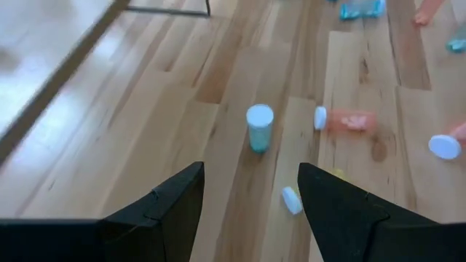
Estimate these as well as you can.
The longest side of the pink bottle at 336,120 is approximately 75 mm.
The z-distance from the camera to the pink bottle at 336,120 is 280 mm.
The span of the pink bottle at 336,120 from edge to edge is 24 mm.
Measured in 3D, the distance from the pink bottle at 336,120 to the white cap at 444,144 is 109 mm.
